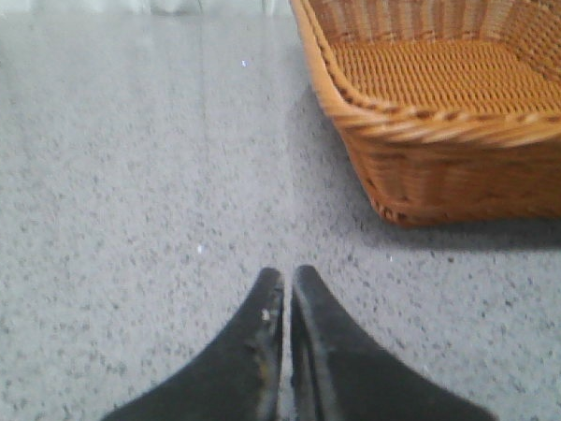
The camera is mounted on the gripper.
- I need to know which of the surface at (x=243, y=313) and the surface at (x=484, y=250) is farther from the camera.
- the surface at (x=484, y=250)
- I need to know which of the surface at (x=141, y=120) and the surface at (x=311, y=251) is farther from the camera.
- the surface at (x=141, y=120)
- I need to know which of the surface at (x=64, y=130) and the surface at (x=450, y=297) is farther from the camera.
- the surface at (x=64, y=130)
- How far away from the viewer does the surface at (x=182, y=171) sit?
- 26.8 centimeters
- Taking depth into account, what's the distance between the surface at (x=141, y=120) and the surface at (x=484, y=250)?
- 23.7 centimeters
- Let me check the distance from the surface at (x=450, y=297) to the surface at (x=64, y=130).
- 26.2 centimeters
